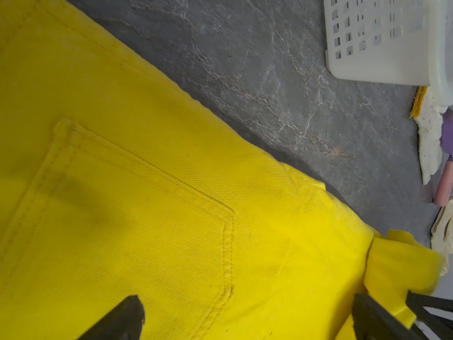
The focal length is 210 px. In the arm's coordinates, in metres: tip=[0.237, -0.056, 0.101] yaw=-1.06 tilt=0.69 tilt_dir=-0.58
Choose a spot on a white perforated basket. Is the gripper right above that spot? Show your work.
White perforated basket: pixel (440, 44)
Spot straight below the gripper: (182, 249)
Error right in the picture ≈ 0.133 m
Error up in the picture ≈ 0.125 m
Picture right, in the arm's axes = (cos(yaw), sin(yaw)) = (cos(-1.06), sin(-1.06)) = (0.489, -0.872)
Picture up, in the arm's axes = (-sin(yaw), cos(yaw)) = (0.872, 0.489)
Move = error right × picture right + error up × picture up = 0.133 × (0.489, -0.872) + 0.125 × (0.872, 0.489) = (0.174, -0.055) m
New position = tip + move = (0.237, -0.056) + (0.174, -0.055) = (0.411, -0.111) m
Distance to move = √(0.174² + (-0.055)²) = 0.182 m
Lined up (within 0.02 m)? 0.182 ≥ 0.02, so no
